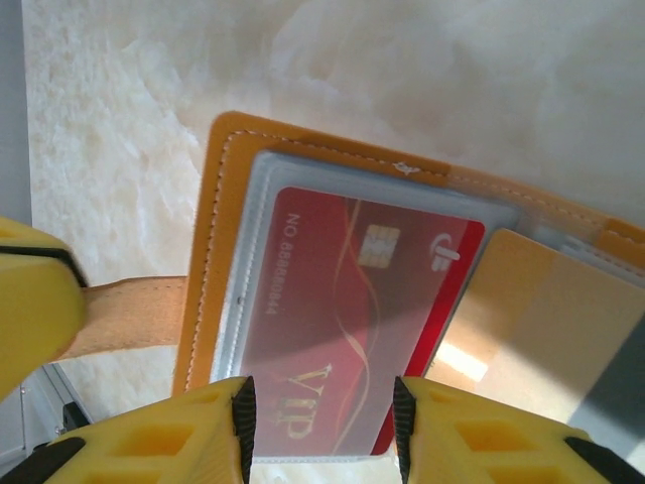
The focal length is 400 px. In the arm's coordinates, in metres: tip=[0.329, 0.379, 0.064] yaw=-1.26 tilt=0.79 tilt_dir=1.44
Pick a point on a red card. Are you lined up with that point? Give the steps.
Red card: pixel (361, 277)
Spot straight below the gripper: (382, 363)
Gap right in the picture: about 0.000 m
Gap up in the picture: about 0.026 m
Picture right, in the arm's axes = (cos(yaw), sin(yaw)) = (cos(-1.26), sin(-1.26)) = (0.306, -0.952)
Picture up, in the arm's axes = (-sin(yaw), cos(yaw)) = (0.952, 0.306)
Move = gap right * picture right + gap up * picture up = 0.000 * (0.306, -0.952) + 0.026 * (0.952, 0.306) = (0.025, 0.008) m
Goal = tip + move = (0.329, 0.379) + (0.025, 0.008) = (0.354, 0.387) m
Distance to move = sqrt(0.025^2 + 0.008^2) = 0.026 m
Lined up (within 0.02 m)? 0.026 >= 0.02, so no
